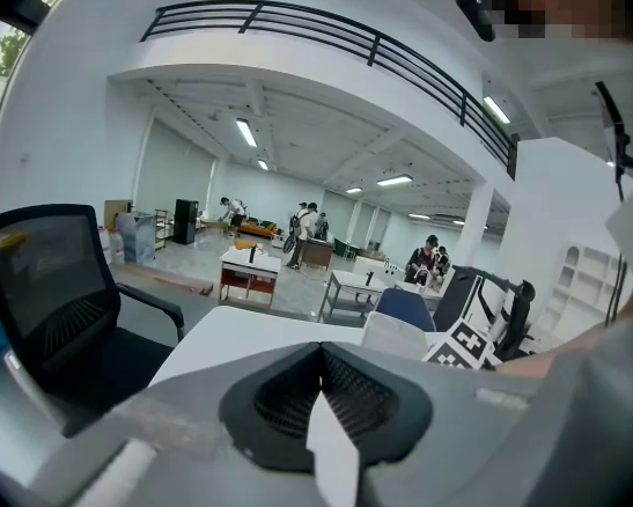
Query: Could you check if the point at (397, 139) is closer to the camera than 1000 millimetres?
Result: no
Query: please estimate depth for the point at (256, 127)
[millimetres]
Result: Maybe 2917 millimetres.
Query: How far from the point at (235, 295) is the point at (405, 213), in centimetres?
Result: About 492.2 centimetres, straight-line.
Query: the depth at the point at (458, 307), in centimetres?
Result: 162.5 centimetres from the camera.
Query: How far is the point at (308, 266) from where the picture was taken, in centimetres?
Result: The depth is 451.2 centimetres.
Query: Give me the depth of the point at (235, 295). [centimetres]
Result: It's 210.4 centimetres away.
